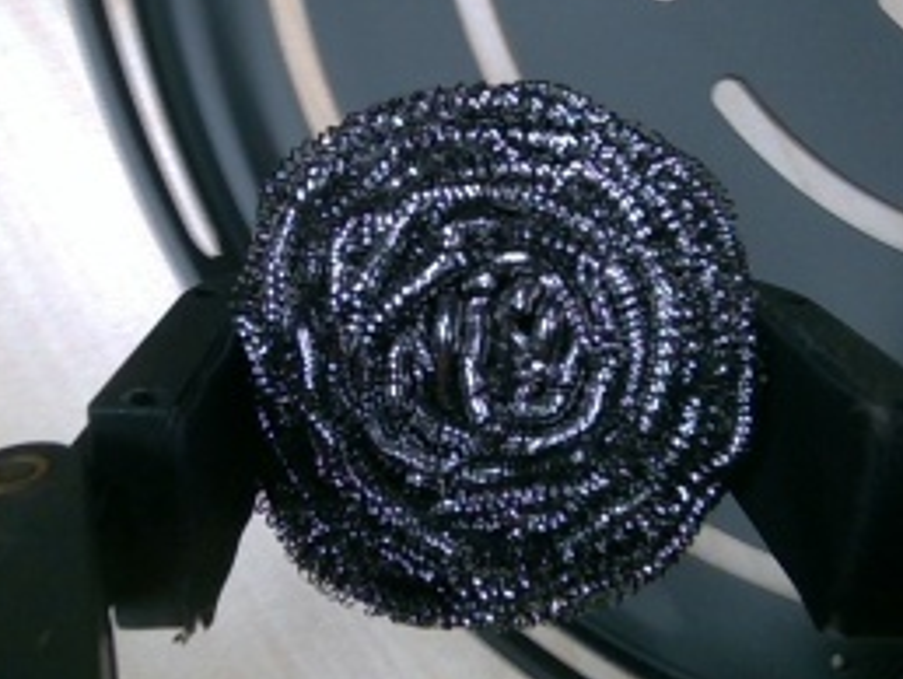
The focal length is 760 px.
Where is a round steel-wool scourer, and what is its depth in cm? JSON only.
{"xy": [498, 288], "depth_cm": 7.6}
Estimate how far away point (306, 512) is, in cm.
8.1
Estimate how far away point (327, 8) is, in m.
0.17
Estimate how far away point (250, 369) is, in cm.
8.2
